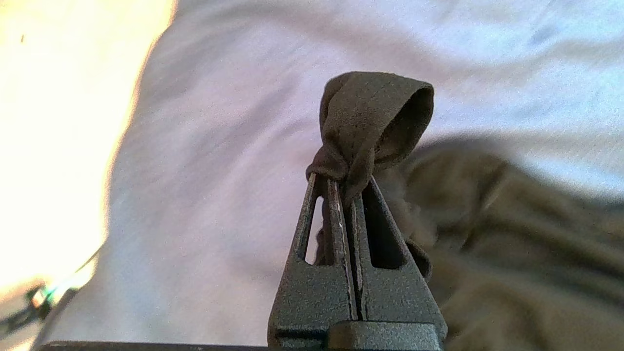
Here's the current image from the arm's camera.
Checking: how far is the point at (195, 117) from the point at (215, 230)?
A. 3.3 centimetres
B. 14.0 centimetres
C. 6.8 centimetres
C.

What's the as-the-crow-flies distance from the point at (186, 196) to the point at (140, 136)?
A. 2.7 centimetres
B. 4.7 centimetres
B.

Could you estimate how far the point at (215, 230) is from the camera?
A. 18.8 centimetres
B. 4.2 centimetres
C. 8.9 centimetres
A.

